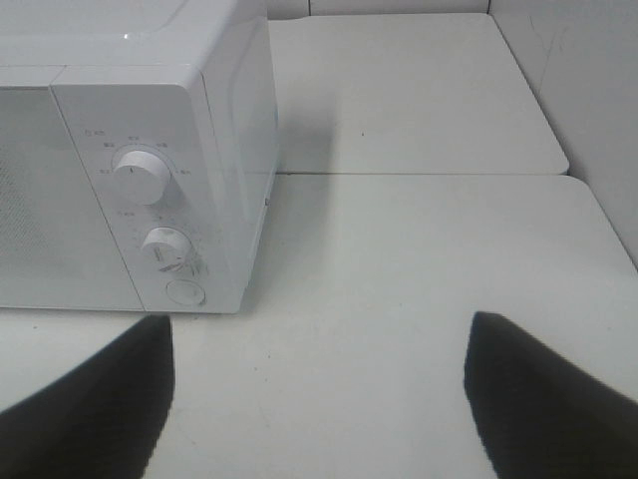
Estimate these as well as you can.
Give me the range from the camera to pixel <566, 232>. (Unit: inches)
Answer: 22.0 inches
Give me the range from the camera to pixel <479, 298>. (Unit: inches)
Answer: 19.3 inches
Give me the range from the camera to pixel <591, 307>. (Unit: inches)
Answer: 18.9 inches
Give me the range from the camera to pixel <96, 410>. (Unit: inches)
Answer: 3.2 inches
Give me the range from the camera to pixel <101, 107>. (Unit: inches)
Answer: 13.0 inches
